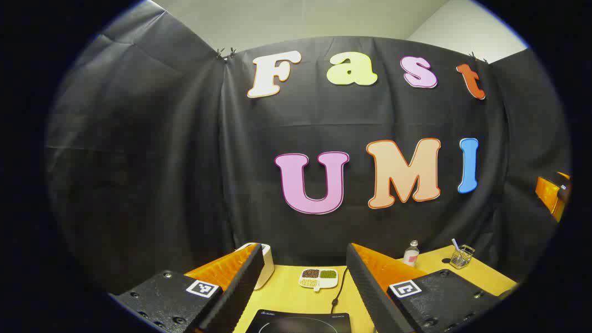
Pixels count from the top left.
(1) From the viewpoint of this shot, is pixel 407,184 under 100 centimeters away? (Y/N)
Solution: Y
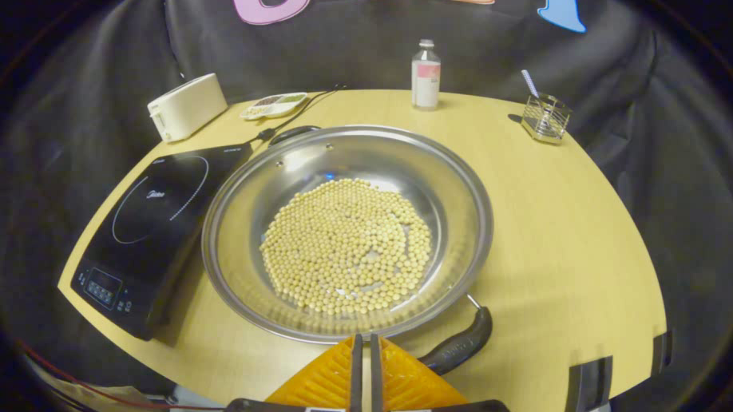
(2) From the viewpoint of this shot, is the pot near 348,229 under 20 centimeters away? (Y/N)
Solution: N
